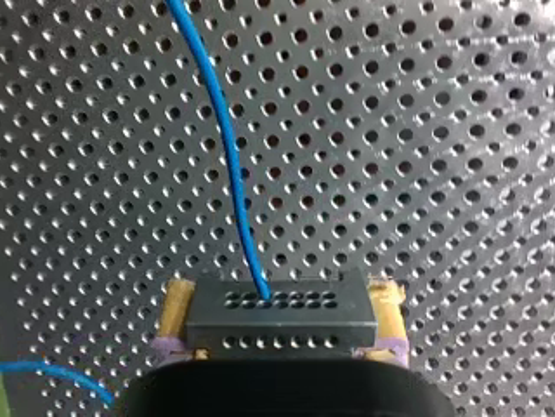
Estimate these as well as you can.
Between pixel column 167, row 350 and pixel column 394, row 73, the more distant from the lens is pixel column 394, row 73.
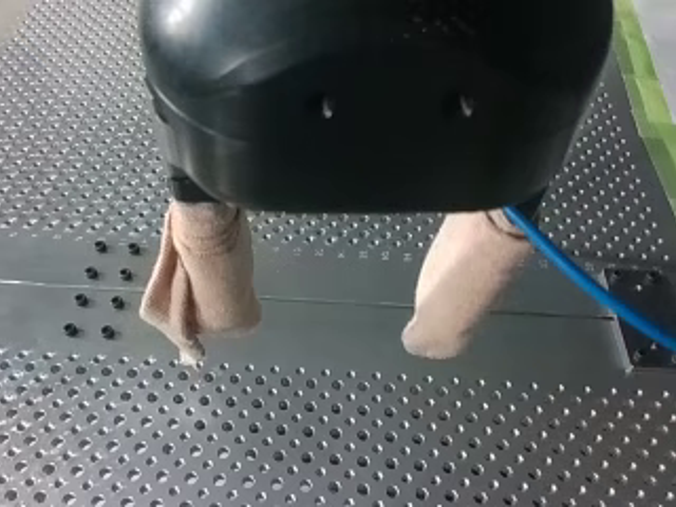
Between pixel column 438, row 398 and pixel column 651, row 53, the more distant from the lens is pixel column 651, row 53.
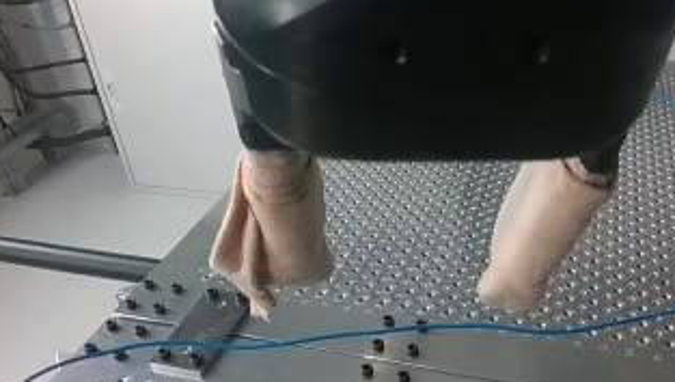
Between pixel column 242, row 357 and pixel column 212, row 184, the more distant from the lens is pixel column 212, row 184.
